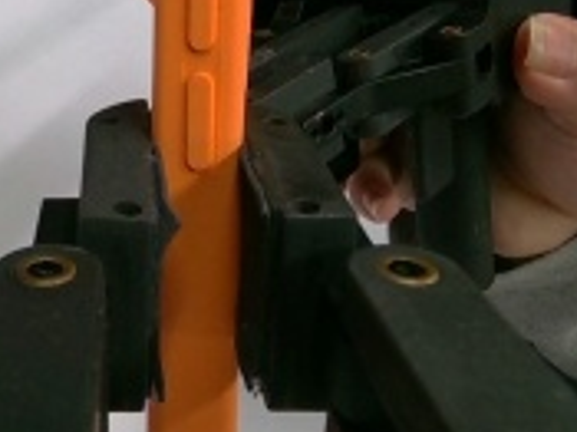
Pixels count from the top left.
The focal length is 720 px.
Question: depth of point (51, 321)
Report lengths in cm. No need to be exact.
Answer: 6 centimetres

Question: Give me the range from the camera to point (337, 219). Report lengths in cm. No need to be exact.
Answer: 8 centimetres

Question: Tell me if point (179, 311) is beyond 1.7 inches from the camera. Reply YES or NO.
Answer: YES

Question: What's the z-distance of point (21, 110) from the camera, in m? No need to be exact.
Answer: 0.31 metres

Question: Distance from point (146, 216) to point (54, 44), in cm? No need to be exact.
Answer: 31 centimetres

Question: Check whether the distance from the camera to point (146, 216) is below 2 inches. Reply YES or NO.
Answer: NO

